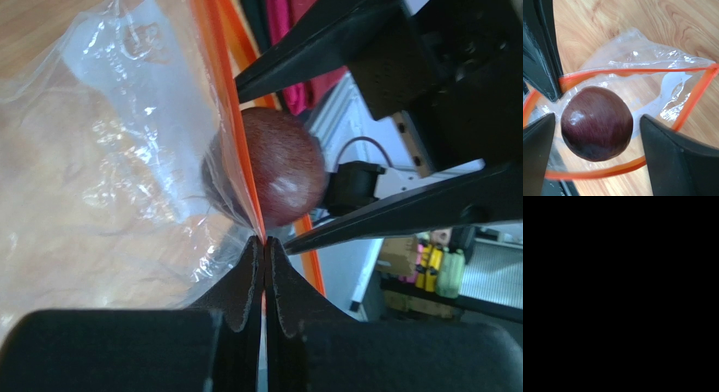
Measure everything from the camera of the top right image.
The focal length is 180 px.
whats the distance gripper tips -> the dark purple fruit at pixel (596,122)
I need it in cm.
2.7

